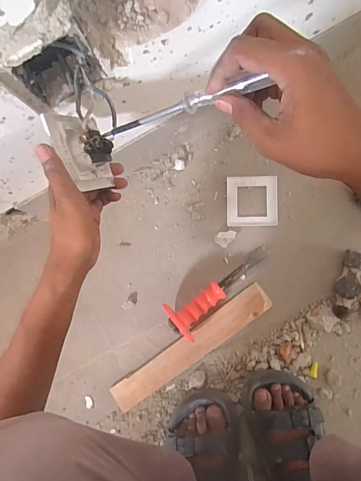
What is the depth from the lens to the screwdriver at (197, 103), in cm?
30.1
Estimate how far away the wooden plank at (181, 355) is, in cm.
56.8
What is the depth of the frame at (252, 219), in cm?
57.9
